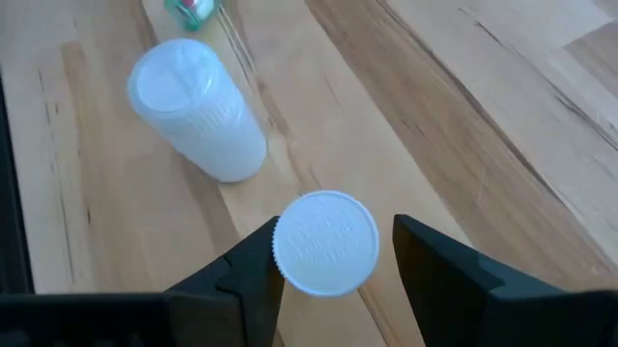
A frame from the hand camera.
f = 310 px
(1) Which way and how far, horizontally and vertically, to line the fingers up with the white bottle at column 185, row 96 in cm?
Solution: Move 5.0 cm to the left and 4.4 cm up.
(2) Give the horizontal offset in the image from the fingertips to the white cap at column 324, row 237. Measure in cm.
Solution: 0.8 cm to the left, approximately.
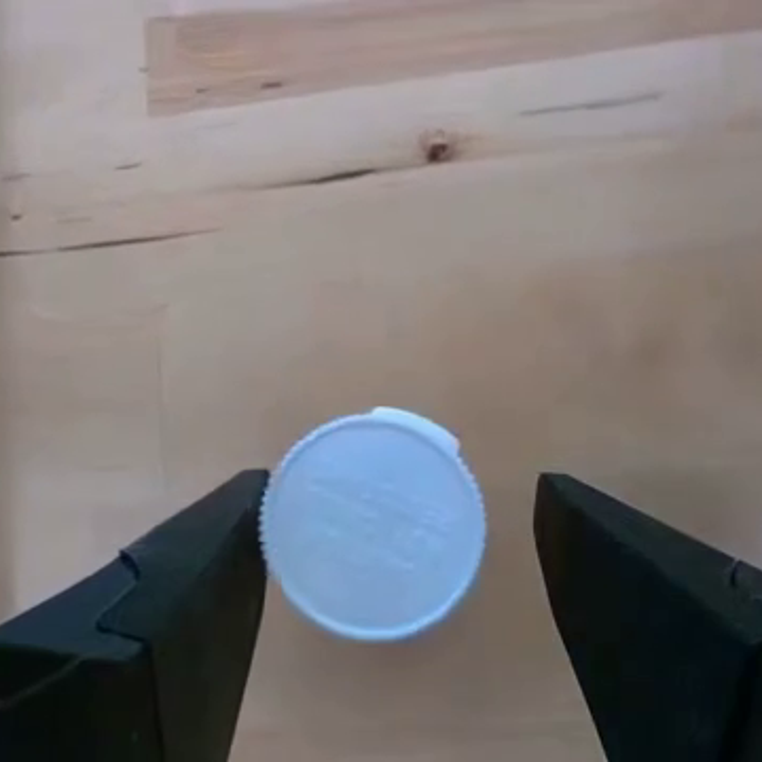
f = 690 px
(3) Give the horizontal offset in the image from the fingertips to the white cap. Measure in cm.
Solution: 0.8 cm to the left, approximately.
